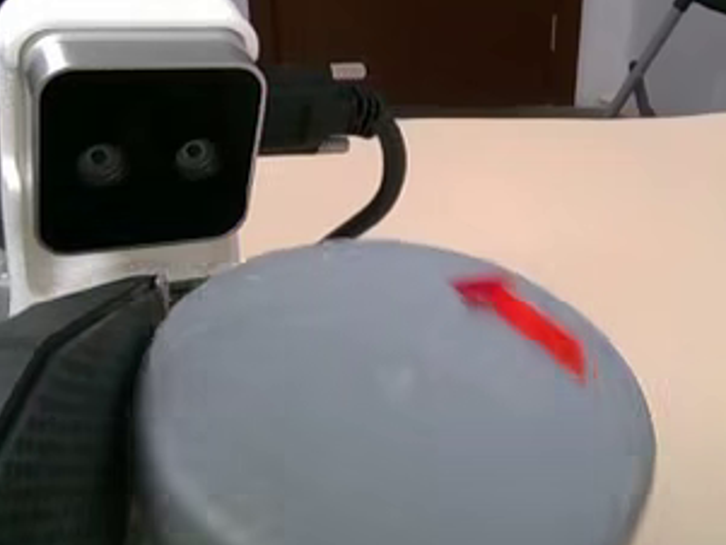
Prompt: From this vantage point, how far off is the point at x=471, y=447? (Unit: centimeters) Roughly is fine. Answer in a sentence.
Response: The point at x=471, y=447 sits about 8 cm away.

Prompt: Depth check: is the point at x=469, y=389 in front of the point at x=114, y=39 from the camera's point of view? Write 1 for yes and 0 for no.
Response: 1

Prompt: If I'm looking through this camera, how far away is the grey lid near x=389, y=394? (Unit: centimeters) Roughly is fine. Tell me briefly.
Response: Maybe 9 cm.

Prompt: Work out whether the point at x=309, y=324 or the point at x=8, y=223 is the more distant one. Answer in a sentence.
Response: That would be the point at x=8, y=223.

